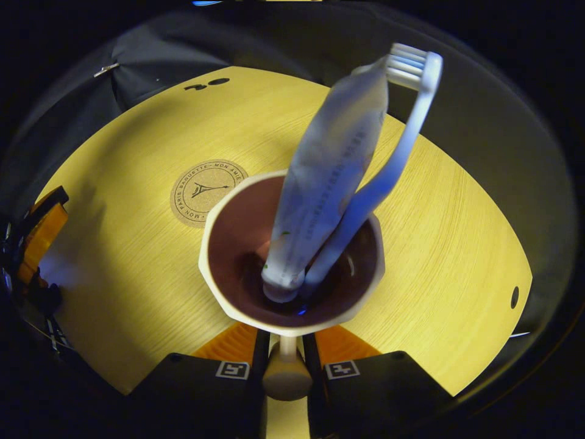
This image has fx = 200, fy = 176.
Query: What distance is pixel (280, 167) from the camera at?
[A] 21.4 centimetres
[B] 86.3 centimetres
[C] 173.1 centimetres
[D] 43.0 centimetres
Result: [A]
Query: Identify the one closer to the camera: pixel (206, 161) or pixel (411, 324).
[A] pixel (206, 161)
[B] pixel (411, 324)
Result: [B]
Query: Depth check: which is nearer the camera, pixel (386, 274) or pixel (228, 172)?
[A] pixel (386, 274)
[B] pixel (228, 172)
Result: [A]
Query: Between pixel (257, 135) and pixel (411, 202), what's closest to the camera?
[A] pixel (411, 202)
[B] pixel (257, 135)
Result: [A]
Query: how far is pixel (386, 274) from pixel (411, 324) in real life
[A] 10.6 centimetres
[B] 7.2 centimetres
[C] 4.9 centimetres
Result: [B]
